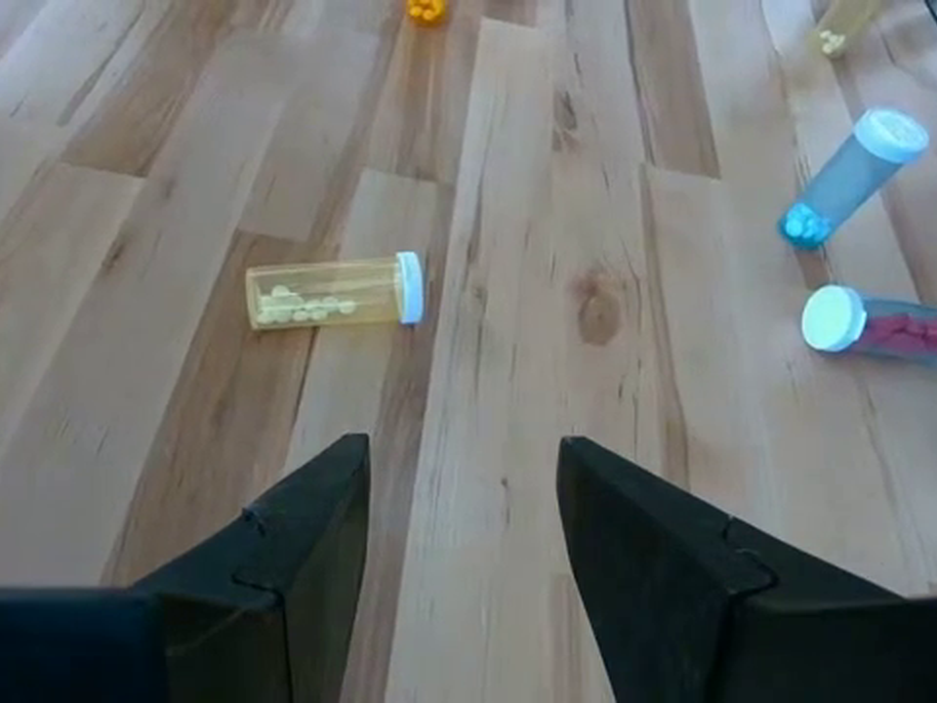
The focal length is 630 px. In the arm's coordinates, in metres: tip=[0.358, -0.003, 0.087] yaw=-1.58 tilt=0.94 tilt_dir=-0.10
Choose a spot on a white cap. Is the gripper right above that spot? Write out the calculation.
White cap: at (889, 133)
Going straight down, the gripper lands at: (411, 605)
Gap right in the picture ≈ 0.187 m
Gap up in the picture ≈ 0.172 m
Picture right, in the arm's axes = (cos(yaw), sin(yaw)) = (cos(-1.58), sin(-1.58)) = (-0.009, -1.000)
Picture up, in the arm's axes = (-sin(yaw), cos(yaw)) = (1.000, -0.009)
Move = gap right * picture right + gap up * picture up = 0.187 * (-0.009, -1.000) + 0.172 * (1.000, -0.009) = (0.170, -0.189) m
Target = tip + move = (0.358, -0.003) + (0.170, -0.189) = (0.528, -0.192) m
Distance to move = sqrt(0.170^2 + (-0.189)^2) = 0.254 m
Lined up (within 0.02 m)? 0.254 >= 0.02, so no
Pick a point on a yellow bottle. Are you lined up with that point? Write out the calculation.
Yellow bottle: at (338, 291)
Going straight down, the gripper lands at: (411, 605)
Gap right in the picture ≈ -0.031 m
Gap up in the picture ≈ 0.114 m
Picture right, in the arm's axes = (cos(yaw), sin(yaw)) = (cos(-1.58), sin(-1.58)) = (-0.009, -1.000)
Picture up, in the arm's axes = (-sin(yaw), cos(yaw)) = (1.000, -0.009)
Move = gap right * picture right + gap up * picture up = -0.031 * (-0.009, -1.000) + 0.114 * (1.000, -0.009) = (0.114, 0.030) m
Target = tip + move = (0.358, -0.003) + (0.114, 0.030) = (0.472, 0.027) m
Distance to move = sqrt(0.114^2 + 0.030^2) = 0.118 m
Lined up (within 0.02 m)? 0.118 >= 0.02, so no
